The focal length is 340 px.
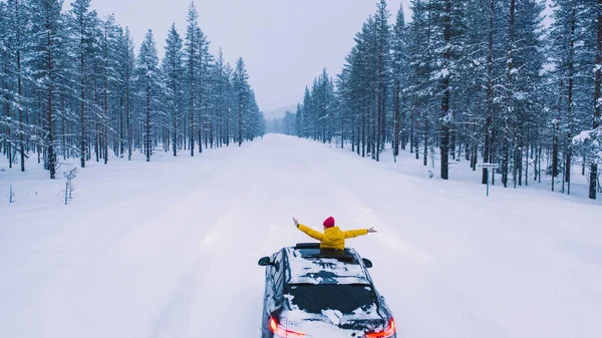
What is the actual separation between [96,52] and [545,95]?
36896 millimetres

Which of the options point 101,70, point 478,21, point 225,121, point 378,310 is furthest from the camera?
point 225,121

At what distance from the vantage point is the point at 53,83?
79.6ft

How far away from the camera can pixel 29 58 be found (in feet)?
80.4

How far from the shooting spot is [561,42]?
23266 millimetres

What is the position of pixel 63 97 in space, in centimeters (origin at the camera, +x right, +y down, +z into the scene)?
(-2054, -617, 2948)

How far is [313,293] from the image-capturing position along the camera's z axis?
4.04 m

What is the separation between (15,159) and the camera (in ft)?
114

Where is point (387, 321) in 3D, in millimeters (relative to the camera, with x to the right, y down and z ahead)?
(965, 1696, 3787)

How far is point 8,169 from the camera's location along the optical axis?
94.3ft

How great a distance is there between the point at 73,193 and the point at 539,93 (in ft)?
92.2

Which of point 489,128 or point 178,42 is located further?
point 178,42

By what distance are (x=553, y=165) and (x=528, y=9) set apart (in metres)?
11.9

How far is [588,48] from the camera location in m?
21.3

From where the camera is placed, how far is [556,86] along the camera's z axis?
91.0ft

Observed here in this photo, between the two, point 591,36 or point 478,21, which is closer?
point 591,36

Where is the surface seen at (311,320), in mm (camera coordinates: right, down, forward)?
(113, 1624, 3650)

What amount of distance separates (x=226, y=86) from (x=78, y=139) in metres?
31.6

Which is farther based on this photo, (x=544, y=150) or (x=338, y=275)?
(x=544, y=150)

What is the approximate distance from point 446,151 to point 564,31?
12536mm

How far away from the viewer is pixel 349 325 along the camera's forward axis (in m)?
3.62

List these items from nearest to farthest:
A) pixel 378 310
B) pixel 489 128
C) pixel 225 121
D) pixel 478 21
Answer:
pixel 378 310 < pixel 489 128 < pixel 478 21 < pixel 225 121

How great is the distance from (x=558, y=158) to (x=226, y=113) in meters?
55.0
